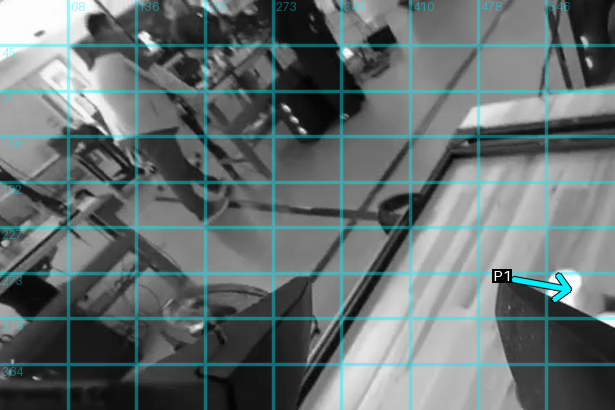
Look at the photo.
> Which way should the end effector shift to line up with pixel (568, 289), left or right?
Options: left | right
right
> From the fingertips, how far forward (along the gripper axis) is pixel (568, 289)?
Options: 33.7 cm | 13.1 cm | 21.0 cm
21.0 cm
